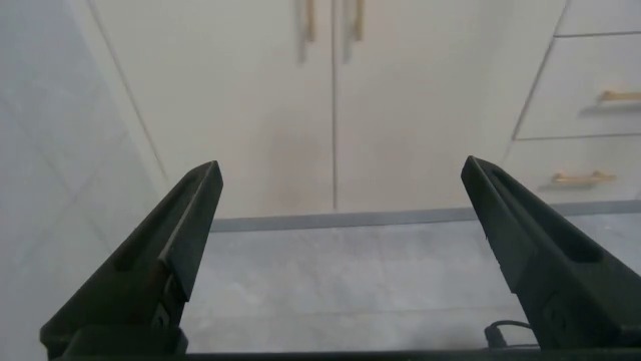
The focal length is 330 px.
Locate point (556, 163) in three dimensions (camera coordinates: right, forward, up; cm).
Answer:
(56.8, 77.2, 4.8)

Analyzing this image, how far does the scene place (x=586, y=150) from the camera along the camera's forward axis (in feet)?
2.466

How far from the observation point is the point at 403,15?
0.545 m

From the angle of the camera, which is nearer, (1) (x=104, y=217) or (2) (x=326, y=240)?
(1) (x=104, y=217)

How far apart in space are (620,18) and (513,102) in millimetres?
204

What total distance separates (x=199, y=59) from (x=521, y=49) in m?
0.584

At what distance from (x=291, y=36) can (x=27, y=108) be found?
1.316ft

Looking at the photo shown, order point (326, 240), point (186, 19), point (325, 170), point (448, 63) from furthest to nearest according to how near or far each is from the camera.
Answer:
point (326, 240), point (325, 170), point (448, 63), point (186, 19)

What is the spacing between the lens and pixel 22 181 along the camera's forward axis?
43.1cm

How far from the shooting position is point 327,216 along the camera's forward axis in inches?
35.61

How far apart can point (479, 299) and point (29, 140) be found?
905 millimetres

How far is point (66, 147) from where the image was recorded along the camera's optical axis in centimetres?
50.1

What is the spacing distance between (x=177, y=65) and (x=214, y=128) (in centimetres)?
13.7

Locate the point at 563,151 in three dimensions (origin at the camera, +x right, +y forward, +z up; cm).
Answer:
(56.8, 74.8, 7.4)

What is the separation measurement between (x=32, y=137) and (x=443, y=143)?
0.728m

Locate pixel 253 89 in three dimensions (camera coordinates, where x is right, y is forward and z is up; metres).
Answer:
(-0.125, 0.616, 0.178)

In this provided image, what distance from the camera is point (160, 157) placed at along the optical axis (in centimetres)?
69.9

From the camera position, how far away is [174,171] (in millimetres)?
725

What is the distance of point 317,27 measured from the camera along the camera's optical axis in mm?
552

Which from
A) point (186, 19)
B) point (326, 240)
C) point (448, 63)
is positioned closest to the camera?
point (186, 19)

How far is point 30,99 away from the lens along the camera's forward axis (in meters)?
0.444

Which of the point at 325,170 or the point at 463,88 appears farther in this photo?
the point at 325,170

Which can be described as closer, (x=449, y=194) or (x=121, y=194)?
(x=121, y=194)
